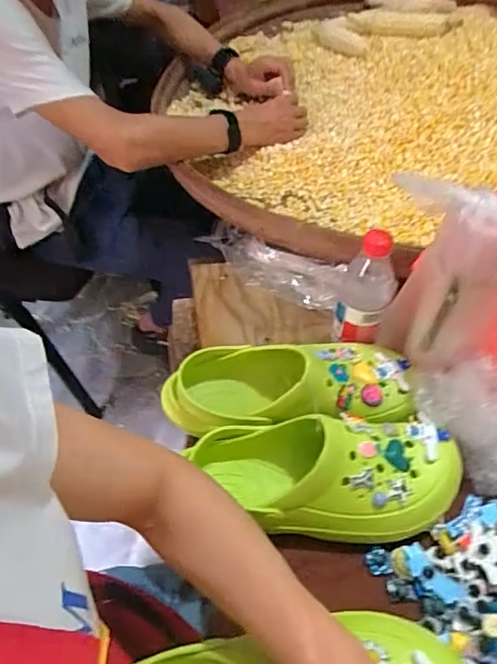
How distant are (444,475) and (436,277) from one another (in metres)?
0.201

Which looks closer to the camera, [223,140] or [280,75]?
[223,140]

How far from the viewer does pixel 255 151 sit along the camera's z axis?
95.4 centimetres

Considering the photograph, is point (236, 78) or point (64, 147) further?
point (236, 78)

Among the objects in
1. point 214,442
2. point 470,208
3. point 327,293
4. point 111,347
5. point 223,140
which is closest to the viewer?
point 470,208

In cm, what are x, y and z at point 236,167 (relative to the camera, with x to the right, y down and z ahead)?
(-2.3, -30.5, 92.8)

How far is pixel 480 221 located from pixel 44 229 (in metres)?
0.905

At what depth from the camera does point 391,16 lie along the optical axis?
1.307m

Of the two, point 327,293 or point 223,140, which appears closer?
point 327,293

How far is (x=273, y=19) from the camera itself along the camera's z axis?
1593 mm

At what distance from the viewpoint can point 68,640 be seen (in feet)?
0.800

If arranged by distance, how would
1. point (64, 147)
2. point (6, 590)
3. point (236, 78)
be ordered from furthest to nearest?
point (236, 78)
point (64, 147)
point (6, 590)

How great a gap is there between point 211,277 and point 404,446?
0.403 meters

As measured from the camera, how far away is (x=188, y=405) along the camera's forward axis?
0.553 m

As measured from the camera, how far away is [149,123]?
80.3 centimetres

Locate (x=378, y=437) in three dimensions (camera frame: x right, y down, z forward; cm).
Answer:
(13.2, 10.7, 50.9)

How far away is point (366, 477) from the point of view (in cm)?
47.7

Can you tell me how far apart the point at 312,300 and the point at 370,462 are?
11.27 inches

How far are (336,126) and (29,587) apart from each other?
97.3 centimetres

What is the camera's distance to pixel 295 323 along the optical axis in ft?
2.374

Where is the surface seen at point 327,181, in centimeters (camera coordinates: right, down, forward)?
(14.3, -27.3, 91.0)

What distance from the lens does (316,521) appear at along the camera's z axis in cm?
47.7

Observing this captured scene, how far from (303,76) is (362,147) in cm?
41.7
